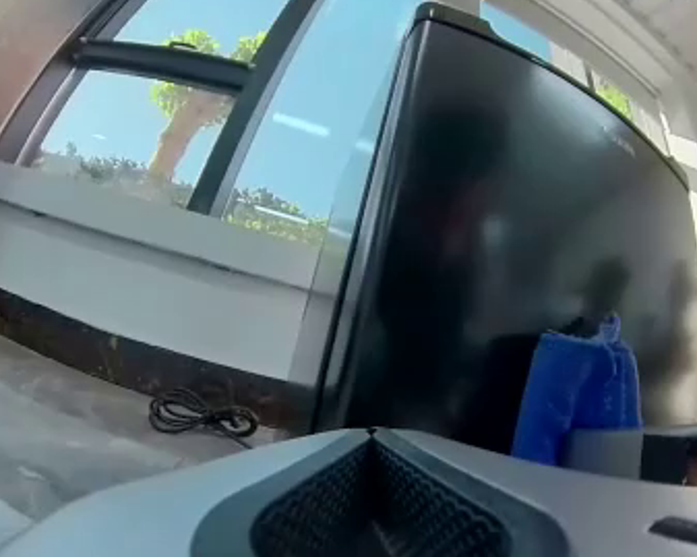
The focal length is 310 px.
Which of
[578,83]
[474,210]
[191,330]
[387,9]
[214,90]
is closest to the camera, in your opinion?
[474,210]

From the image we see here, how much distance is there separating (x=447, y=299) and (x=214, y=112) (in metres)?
1.26

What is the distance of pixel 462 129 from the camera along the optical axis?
0.19 meters

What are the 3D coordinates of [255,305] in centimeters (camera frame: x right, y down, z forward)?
(-19.8, 5.7, 65.1)

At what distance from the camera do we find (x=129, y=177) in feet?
3.23

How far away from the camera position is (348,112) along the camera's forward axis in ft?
4.07

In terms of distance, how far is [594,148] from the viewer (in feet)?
0.70

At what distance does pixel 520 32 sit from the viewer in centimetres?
167.2

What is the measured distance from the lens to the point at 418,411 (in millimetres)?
154

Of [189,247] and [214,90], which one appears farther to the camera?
[214,90]

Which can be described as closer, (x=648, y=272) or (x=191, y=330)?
(x=648, y=272)

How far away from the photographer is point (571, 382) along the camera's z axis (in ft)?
0.46

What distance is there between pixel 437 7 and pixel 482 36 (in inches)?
1.85

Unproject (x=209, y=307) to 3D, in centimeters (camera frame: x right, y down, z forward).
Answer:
(-29.3, 6.1, 63.3)

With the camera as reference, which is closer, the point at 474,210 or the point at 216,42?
the point at 474,210

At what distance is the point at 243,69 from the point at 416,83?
3.918ft

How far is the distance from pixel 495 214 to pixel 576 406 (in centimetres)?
12.3

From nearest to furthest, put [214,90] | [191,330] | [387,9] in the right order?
[191,330], [214,90], [387,9]

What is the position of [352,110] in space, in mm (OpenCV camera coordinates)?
(12, -725, 1251)

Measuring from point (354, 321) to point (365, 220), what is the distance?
63mm

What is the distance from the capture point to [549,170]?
0.20 metres

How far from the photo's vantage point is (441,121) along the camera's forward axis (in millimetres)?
186

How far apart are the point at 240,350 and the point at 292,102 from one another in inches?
41.46
